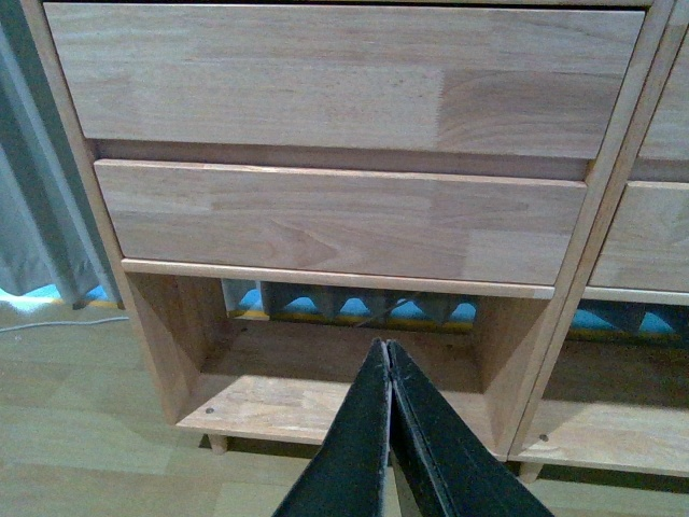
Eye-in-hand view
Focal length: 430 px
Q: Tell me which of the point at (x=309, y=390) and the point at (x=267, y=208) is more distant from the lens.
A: The point at (x=309, y=390)
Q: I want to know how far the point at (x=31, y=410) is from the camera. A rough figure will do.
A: ~91 centimetres
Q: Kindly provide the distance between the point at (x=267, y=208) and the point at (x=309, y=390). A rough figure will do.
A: ~44 centimetres
